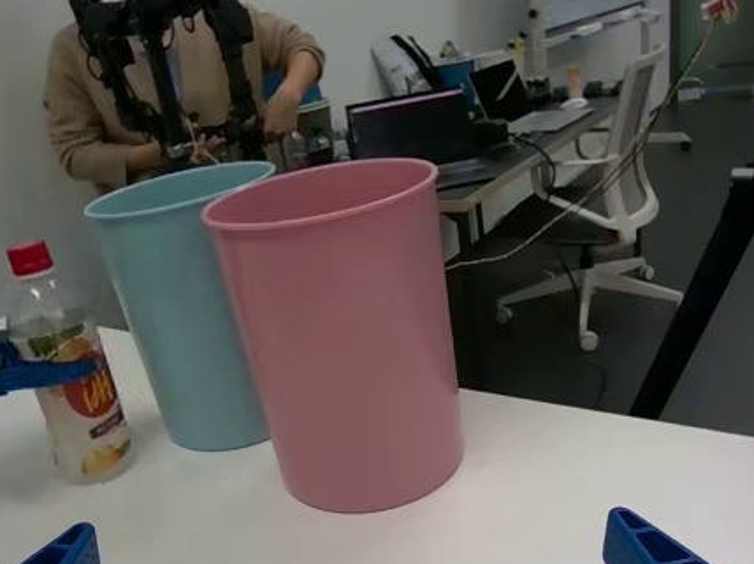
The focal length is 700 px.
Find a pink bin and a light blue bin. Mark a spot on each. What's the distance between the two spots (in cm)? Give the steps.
Pink bin: at (348, 338), depth: about 43.9 cm
Light blue bin: at (188, 301), depth: about 54.7 cm
Gap in the image plane: about 13.0 cm
Depth gap = 54.7 - 43.9 = 10.8 cm
Distance = sqrt(gap in the image plane^2 + depth gap^2) = sqrt(13.0^2 + 10.8^2) = 16.9 cm
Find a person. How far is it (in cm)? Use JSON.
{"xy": [81, 102], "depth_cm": 152.5}
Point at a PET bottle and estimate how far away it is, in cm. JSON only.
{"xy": [71, 380], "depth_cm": 55.9}
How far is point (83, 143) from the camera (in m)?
1.53
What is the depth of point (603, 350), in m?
2.27
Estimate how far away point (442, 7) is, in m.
2.86
